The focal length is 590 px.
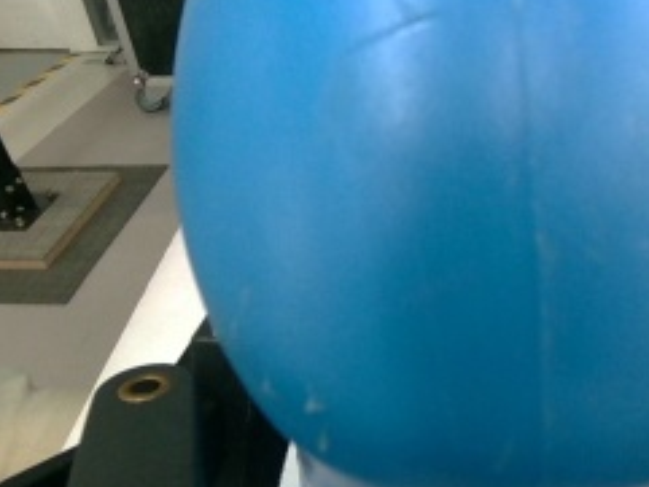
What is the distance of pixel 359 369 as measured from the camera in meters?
0.052

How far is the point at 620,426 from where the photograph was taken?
0.051 metres

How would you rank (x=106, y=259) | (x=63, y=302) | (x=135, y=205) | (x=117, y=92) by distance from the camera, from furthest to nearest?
(x=117, y=92) → (x=135, y=205) → (x=106, y=259) → (x=63, y=302)

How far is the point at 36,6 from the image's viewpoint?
104.32 inches

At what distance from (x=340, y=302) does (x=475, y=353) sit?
0.041 feet

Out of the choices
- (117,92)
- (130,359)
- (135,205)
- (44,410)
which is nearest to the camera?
(130,359)

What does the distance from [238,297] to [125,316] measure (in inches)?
49.54

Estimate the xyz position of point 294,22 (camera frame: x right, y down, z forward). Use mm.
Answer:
(-2, -19, 50)

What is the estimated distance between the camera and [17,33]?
274.9 centimetres

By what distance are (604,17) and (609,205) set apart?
15 mm

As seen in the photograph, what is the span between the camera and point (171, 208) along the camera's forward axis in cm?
155.9

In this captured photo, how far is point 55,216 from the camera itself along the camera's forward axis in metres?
1.564

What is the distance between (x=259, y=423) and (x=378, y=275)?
0.041 meters

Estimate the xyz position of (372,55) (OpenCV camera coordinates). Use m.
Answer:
(0.004, -0.015, 0.047)

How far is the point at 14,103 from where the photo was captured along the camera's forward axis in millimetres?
2278

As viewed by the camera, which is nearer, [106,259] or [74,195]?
[106,259]

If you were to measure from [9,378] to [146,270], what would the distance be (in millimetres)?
972

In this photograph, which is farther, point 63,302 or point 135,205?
point 135,205

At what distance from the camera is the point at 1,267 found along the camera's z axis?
142.7 cm

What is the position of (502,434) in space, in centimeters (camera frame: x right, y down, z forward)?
(1.6, 1.7, 5.2)

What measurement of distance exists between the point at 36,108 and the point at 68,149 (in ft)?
1.412

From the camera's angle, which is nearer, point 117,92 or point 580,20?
point 580,20

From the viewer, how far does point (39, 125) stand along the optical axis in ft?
6.887
